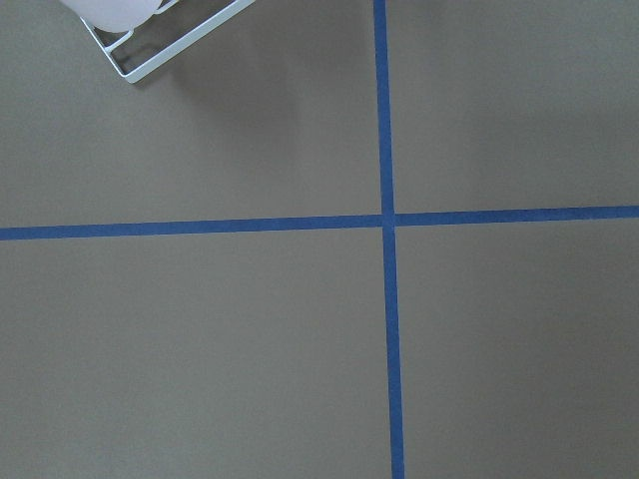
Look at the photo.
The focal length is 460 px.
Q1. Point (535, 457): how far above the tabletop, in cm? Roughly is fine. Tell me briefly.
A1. Measured up from the tabletop, point (535, 457) is at 0 centimeters.

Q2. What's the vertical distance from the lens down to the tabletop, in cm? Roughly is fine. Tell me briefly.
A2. The camera is 37 centimeters above the tabletop.

